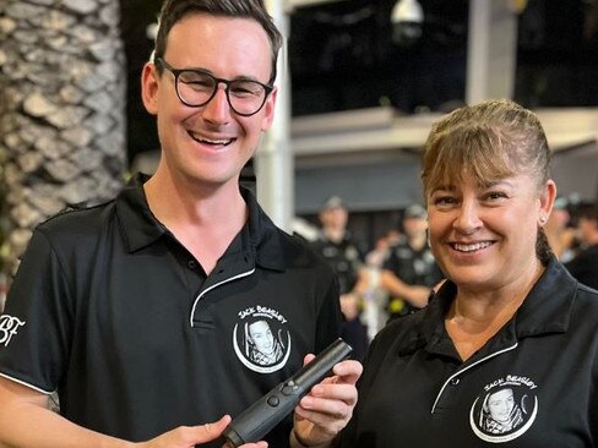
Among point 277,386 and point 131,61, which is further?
point 131,61

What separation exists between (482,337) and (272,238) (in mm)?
511

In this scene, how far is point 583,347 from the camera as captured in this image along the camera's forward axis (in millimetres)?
1438

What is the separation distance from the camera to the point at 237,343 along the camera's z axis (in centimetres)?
153

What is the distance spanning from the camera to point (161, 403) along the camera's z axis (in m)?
1.47

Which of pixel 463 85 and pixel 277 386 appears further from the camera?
pixel 463 85

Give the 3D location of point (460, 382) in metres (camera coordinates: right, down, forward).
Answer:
(0.33, 0.33, 1.53)

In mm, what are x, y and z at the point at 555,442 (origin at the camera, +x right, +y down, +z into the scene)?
(479, 408, 1382)

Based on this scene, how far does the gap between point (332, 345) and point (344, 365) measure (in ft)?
0.14

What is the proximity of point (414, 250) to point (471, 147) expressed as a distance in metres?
5.64

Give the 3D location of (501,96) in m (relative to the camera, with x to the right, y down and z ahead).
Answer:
(3.91, -2.47, 14.28)

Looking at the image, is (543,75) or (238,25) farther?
(543,75)

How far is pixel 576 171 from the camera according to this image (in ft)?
51.0

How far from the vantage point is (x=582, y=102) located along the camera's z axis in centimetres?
1576

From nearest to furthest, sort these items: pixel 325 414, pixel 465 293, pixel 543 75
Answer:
pixel 325 414, pixel 465 293, pixel 543 75

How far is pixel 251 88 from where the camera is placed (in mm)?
1492

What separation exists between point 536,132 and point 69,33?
261 cm

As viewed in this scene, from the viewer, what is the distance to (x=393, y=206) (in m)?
17.7

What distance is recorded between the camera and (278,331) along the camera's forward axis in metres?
1.57

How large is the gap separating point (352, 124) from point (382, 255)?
28.2 ft

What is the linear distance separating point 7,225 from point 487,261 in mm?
3017

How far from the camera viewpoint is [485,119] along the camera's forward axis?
152 centimetres

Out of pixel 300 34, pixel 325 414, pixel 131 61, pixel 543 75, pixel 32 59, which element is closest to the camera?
pixel 325 414
